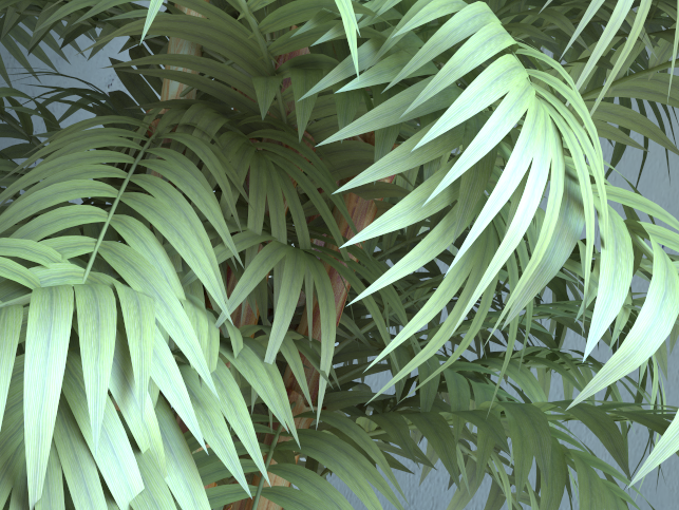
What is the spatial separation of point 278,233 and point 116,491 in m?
0.19

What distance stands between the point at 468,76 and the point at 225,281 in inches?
7.0

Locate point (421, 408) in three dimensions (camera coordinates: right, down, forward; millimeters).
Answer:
(48, 88, 544)

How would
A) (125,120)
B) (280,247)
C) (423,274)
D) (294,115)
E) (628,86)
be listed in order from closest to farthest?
(280,247) → (125,120) → (294,115) → (628,86) → (423,274)

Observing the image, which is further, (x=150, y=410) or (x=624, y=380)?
(x=624, y=380)

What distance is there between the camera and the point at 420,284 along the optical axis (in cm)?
66

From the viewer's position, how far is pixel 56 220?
1.31ft

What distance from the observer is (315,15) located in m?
0.44

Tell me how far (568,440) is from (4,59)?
1.98 meters

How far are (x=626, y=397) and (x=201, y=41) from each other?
120 cm

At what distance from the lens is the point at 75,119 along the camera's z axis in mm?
2101

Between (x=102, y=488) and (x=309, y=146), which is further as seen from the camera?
(x=309, y=146)

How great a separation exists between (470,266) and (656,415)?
0.13 metres

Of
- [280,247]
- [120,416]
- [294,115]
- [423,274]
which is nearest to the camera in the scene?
[120,416]

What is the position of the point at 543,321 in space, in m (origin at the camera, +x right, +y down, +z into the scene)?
(0.35, 0.11, 1.61)

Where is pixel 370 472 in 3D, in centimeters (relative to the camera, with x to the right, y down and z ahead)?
(2, 11, 48)

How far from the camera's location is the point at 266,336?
1.64ft

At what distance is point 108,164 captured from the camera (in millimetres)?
709

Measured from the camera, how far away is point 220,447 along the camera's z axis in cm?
36

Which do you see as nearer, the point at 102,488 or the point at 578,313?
the point at 102,488

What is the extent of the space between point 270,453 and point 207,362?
113mm

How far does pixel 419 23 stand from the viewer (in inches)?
15.3

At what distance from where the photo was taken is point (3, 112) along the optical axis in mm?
712
